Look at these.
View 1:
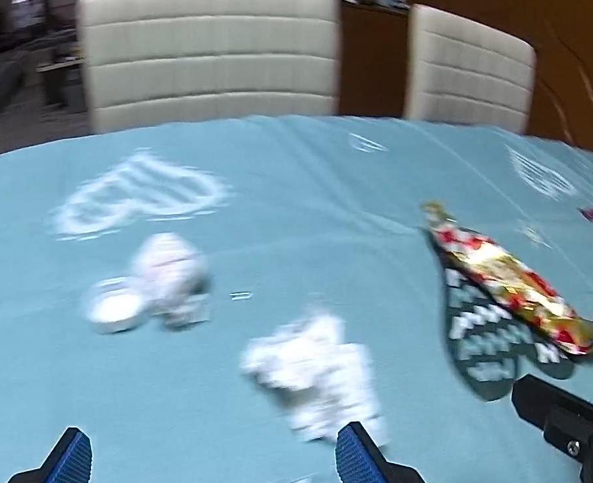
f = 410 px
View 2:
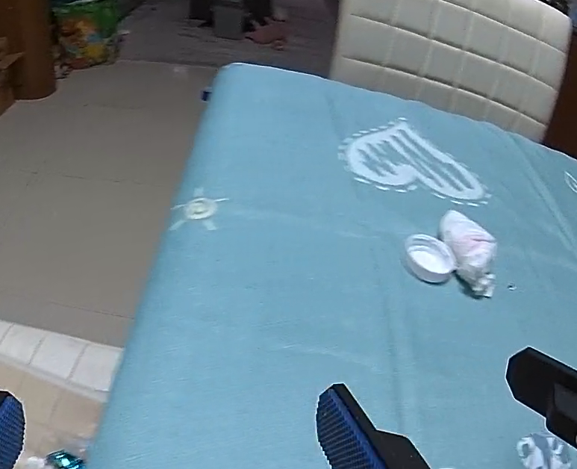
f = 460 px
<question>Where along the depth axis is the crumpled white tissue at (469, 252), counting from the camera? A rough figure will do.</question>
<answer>33 cm.</answer>
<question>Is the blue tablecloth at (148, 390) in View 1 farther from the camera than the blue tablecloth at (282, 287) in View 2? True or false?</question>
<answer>False.</answer>
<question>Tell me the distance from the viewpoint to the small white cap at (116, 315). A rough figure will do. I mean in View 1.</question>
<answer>23 cm.</answer>
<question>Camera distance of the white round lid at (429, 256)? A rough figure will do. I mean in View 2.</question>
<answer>33 cm.</answer>
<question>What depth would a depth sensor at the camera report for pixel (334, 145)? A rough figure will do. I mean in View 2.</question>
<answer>45 cm.</answer>
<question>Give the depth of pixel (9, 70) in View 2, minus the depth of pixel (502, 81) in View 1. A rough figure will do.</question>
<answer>94 cm.</answer>
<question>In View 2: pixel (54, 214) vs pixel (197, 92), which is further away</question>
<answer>Pixel (197, 92).</answer>
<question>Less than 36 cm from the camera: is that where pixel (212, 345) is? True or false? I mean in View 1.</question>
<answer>True.</answer>
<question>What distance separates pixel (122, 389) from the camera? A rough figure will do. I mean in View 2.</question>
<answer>22 cm.</answer>
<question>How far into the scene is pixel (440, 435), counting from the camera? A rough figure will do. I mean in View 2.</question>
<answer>24 cm.</answer>
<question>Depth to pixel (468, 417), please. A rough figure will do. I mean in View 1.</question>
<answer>22 cm.</answer>
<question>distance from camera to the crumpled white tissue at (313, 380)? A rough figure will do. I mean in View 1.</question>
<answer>19 cm.</answer>
